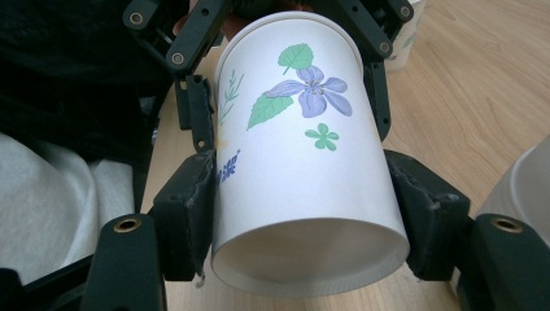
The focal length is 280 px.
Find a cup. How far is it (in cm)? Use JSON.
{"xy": [298, 161], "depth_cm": 7.2}
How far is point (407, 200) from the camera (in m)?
0.078
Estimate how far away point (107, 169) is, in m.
0.327
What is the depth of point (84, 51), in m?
0.259
